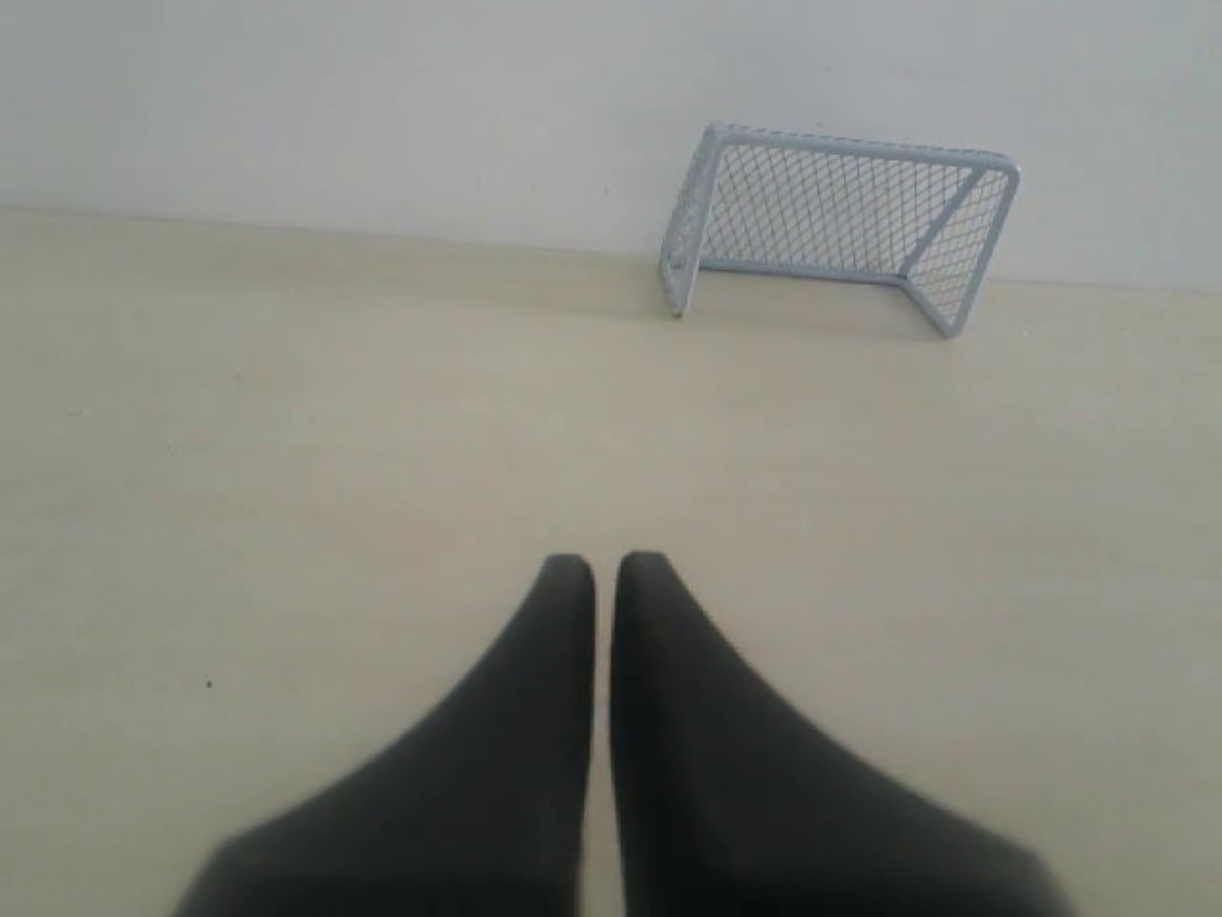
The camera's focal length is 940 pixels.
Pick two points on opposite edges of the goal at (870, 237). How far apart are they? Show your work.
Actual span ≈ 21.1 cm
Endpoints: (671, 217), (994, 250)
Apparent span = √((994 − 671)² + (250 − 217)²) = 325 px
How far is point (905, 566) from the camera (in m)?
0.428
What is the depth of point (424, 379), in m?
0.510
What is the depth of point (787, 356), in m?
0.591
